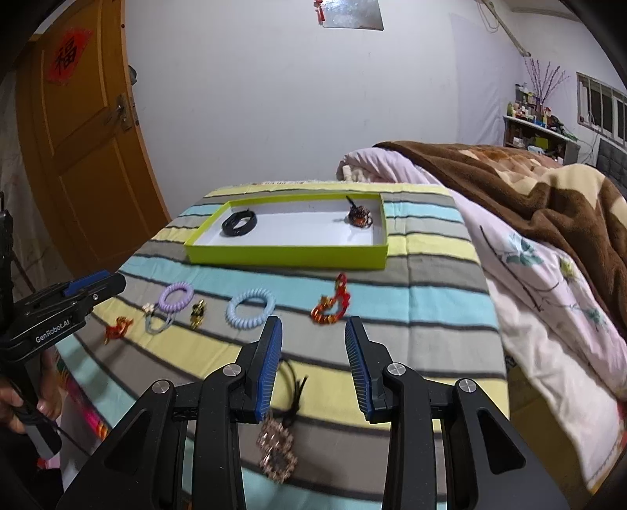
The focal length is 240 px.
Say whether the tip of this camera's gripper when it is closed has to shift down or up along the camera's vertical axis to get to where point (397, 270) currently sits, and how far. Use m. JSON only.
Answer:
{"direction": "up", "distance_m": 0.029}

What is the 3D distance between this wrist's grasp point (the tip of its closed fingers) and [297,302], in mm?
122

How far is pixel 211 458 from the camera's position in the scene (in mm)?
41

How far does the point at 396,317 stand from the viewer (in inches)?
8.52

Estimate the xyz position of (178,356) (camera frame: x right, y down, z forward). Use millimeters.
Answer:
(-136, 94, 207)

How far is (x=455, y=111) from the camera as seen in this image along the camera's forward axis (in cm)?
128.1

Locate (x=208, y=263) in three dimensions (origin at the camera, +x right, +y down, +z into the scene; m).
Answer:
(-0.147, -0.001, 0.322)

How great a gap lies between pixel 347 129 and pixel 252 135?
0.557 metres

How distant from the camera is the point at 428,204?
14.83 inches

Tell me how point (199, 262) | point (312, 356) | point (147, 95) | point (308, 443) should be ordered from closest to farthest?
1. point (308, 443)
2. point (312, 356)
3. point (199, 262)
4. point (147, 95)

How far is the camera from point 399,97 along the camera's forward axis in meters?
1.187

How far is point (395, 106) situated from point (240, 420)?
164.7cm

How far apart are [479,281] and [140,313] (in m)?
0.426

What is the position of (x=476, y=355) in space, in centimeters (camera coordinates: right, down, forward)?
(14.4, 8.0, 16.4)

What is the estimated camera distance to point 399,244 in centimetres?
30.1

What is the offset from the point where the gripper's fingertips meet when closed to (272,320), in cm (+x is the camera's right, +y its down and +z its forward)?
(-2.0, -0.9, -1.7)

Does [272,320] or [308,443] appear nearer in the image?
[272,320]

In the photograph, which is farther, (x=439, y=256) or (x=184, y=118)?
(x=184, y=118)

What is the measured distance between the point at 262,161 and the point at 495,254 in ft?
4.138

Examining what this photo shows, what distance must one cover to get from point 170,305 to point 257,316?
121 millimetres

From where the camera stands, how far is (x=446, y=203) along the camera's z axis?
37.5 centimetres

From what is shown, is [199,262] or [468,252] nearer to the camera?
[468,252]

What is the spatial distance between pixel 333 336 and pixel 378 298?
6.3 cm

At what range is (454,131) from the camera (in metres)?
1.380

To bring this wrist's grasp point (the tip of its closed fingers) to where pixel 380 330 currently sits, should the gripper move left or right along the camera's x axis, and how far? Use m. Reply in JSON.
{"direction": "right", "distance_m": 0.062}

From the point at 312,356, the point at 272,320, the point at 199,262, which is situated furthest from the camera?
the point at 199,262

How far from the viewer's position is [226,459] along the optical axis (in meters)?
0.042
